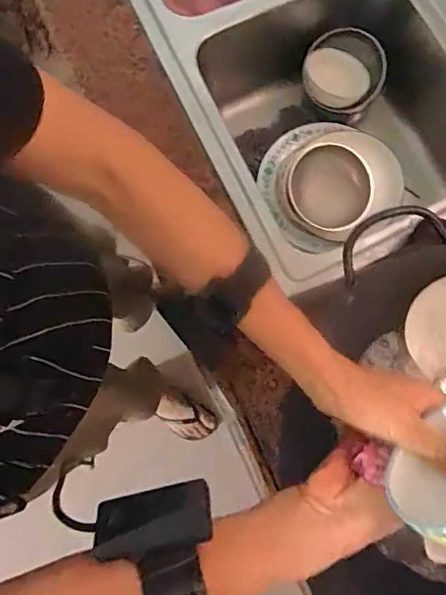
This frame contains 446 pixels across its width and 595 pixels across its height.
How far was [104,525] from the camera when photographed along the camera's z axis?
0.339 metres

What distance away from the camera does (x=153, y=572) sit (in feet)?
1.129

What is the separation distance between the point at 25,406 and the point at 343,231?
43.4cm

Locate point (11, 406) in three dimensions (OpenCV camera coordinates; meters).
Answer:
(-0.149, 0.074, 0.391)

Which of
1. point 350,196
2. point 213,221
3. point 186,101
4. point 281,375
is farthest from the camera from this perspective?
point 350,196

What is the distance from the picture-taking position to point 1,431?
399 millimetres

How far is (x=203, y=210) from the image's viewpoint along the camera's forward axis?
0.349m

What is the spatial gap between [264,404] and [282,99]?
485 mm

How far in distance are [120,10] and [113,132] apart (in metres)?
0.377

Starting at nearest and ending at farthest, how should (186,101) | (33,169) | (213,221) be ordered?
(33,169) → (213,221) → (186,101)

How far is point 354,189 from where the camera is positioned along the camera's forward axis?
0.659m

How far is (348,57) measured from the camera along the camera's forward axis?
67.9 centimetres

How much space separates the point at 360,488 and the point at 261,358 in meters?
0.190

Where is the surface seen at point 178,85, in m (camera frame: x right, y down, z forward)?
(-0.055, -0.266, 0.591)

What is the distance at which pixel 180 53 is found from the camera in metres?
0.588

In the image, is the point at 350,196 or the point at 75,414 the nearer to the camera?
the point at 75,414

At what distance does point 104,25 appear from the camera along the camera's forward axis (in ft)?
1.985

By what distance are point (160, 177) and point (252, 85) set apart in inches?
19.36

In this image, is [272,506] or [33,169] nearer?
[33,169]

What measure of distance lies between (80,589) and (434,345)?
367mm

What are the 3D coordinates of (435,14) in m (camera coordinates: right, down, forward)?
(0.278, -0.373, 0.572)

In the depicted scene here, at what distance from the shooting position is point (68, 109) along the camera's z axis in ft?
1.010

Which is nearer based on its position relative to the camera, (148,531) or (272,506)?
(148,531)
